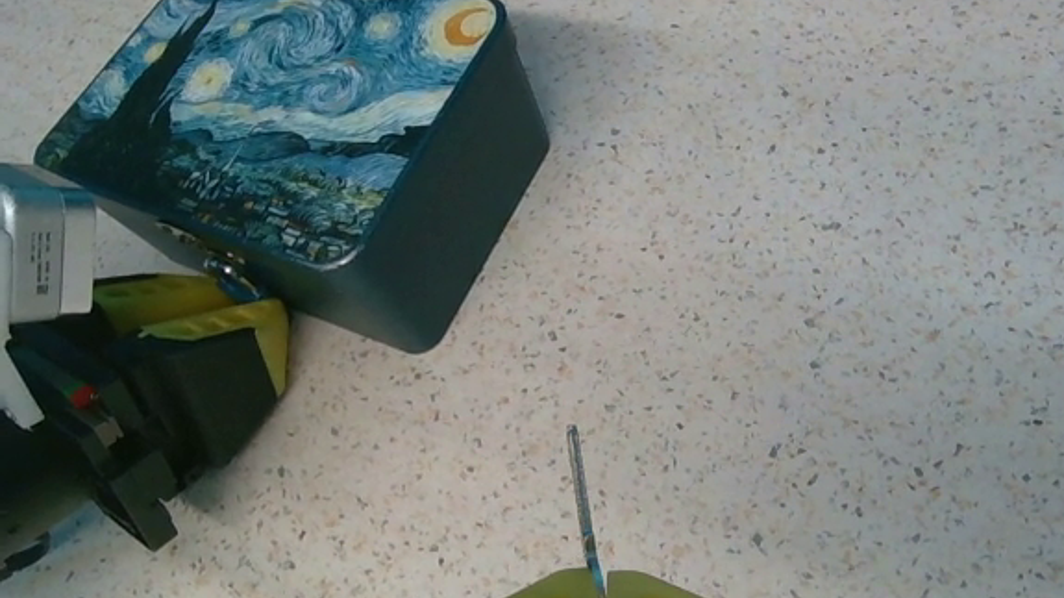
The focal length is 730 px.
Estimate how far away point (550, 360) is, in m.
0.291
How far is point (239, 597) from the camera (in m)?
0.274
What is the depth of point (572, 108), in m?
0.347
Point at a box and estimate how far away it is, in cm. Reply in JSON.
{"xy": [315, 132], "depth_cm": 26.6}
